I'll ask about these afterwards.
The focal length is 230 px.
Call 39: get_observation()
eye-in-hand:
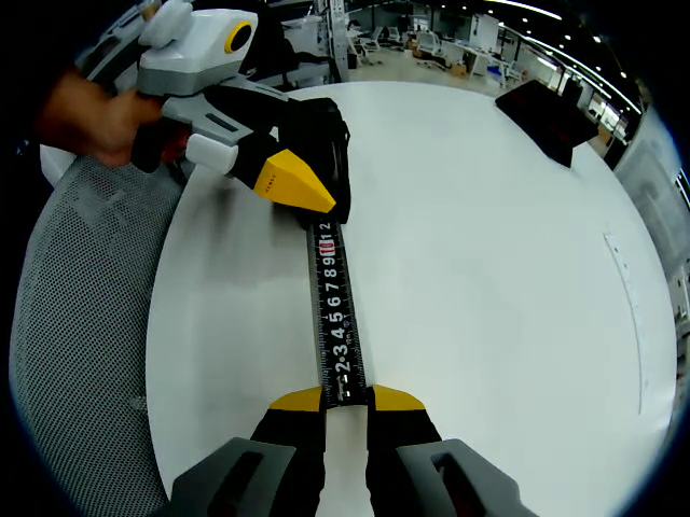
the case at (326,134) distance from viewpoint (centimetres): 12.9
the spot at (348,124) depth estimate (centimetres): 24.9
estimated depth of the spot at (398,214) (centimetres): 17.7
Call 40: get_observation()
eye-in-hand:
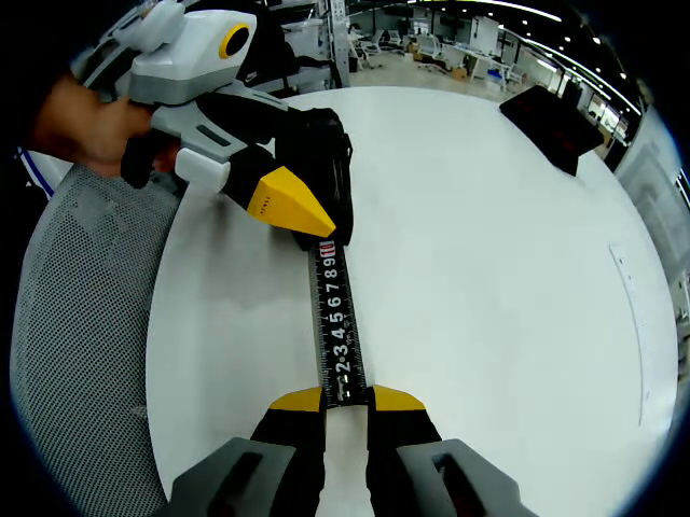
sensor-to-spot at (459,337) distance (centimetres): 13.3
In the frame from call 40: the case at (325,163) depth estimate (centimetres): 12.2
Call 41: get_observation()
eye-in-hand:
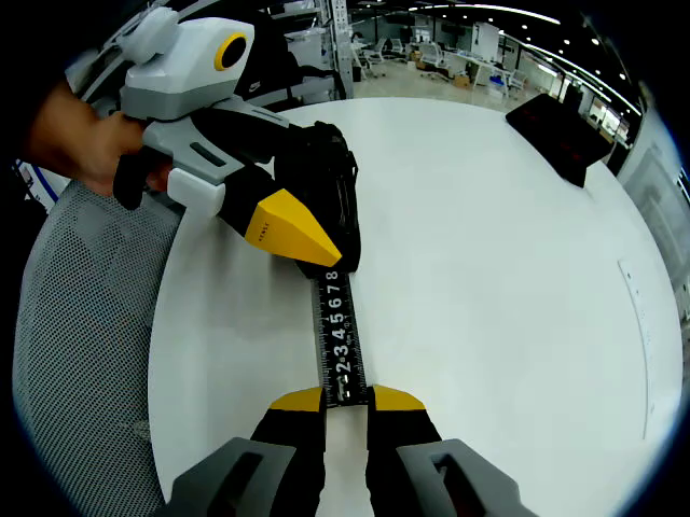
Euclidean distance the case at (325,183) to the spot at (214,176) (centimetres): 5.8
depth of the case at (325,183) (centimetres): 11.6
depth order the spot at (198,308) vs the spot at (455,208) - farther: spot at (455,208)
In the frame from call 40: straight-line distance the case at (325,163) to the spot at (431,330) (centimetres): 12.2
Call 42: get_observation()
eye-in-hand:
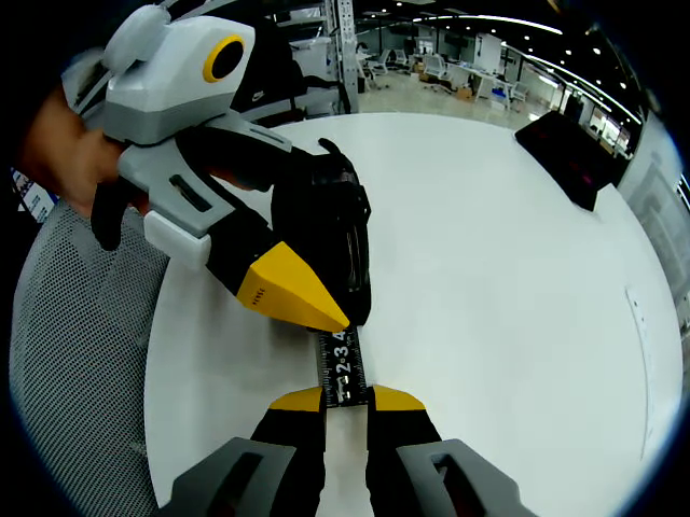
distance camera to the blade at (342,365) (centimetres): 11.0
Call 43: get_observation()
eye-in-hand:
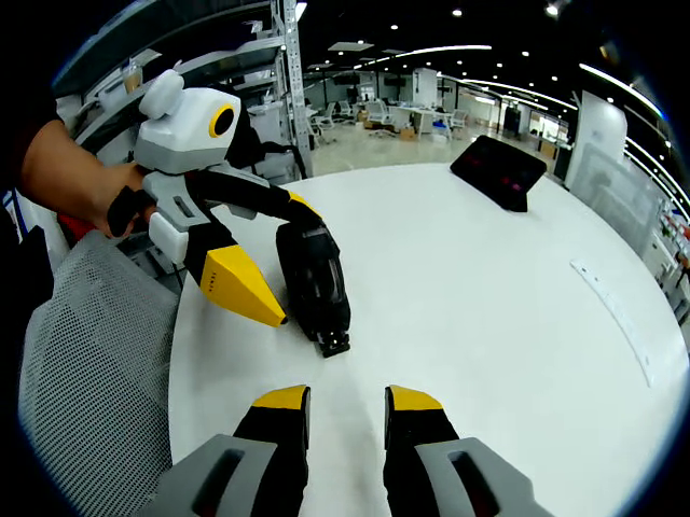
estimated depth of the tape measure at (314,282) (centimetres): 16.7
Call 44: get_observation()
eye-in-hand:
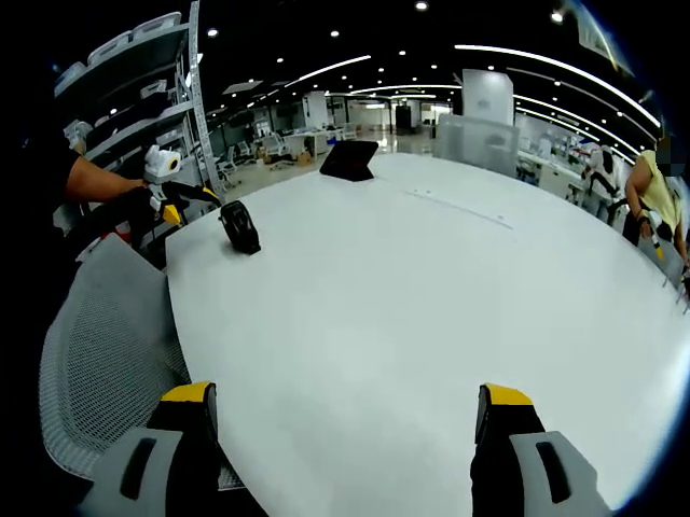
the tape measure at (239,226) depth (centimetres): 36.4
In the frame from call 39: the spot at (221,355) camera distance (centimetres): 13.3
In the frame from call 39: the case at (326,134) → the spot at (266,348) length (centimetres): 14.5
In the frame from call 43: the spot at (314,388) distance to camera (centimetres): 16.4
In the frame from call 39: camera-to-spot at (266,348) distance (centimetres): 13.6
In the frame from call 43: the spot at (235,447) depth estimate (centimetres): 5.0
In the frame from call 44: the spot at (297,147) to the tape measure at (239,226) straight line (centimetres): 475.4
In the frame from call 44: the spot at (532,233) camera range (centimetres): 37.4
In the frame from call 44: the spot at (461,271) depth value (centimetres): 29.7
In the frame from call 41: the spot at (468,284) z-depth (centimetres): 15.1
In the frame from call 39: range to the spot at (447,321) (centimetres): 13.8
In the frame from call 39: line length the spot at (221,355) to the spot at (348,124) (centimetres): 28.9
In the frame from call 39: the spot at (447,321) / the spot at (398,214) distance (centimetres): 9.2
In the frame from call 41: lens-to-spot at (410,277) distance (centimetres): 15.7
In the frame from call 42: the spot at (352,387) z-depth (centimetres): 10.5
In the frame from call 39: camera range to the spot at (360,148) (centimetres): 22.1
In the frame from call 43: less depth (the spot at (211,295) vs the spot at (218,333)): spot at (211,295)
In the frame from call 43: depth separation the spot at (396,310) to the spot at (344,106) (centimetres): 394.0
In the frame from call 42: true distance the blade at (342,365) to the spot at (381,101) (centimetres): 333.1
